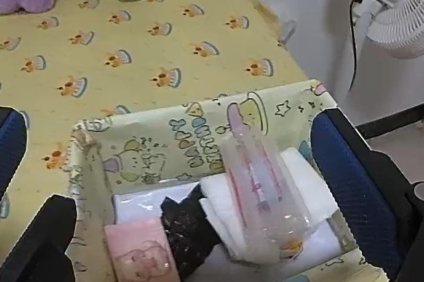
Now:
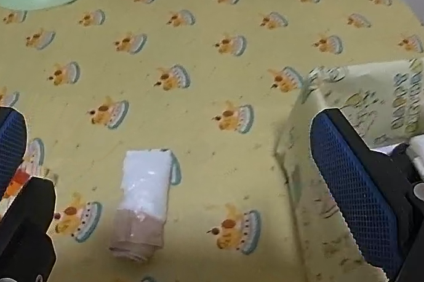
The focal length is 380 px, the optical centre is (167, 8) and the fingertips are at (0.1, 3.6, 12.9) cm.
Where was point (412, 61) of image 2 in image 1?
[189, 106]
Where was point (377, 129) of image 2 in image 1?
[173, 169]
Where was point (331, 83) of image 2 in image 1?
[97, 132]
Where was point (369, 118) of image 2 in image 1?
[158, 159]
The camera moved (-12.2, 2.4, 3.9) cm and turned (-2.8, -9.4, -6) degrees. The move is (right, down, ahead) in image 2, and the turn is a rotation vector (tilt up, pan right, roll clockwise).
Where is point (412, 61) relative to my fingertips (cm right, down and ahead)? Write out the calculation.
Match in image 1: (189, 106)
Lens distortion: too large to triangulate
Depth ≈ 22.7 cm
Right of the camera ≈ 17.4 cm
Down from the camera ≈ 3.8 cm
From the fingertips = (right, down, depth) - fingertips = (17.4, 3.8, 22.7) - (0.1, 3.6, 12.9) = (17.3, 0.2, 9.8) cm
Between the fingers? no
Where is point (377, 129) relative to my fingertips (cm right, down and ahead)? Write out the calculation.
Match in image 1: (173, 169)
Lens distortion: too large to triangulate
Depth ≈ 24.8 cm
Right of the camera ≈ 16.1 cm
Down from the camera ≈ 9.3 cm
From the fingertips = (right, down, depth) - fingertips = (16.1, 9.3, 24.8) - (0.1, 3.6, 12.9) = (16.0, 5.7, 11.9) cm
Between the fingers? no
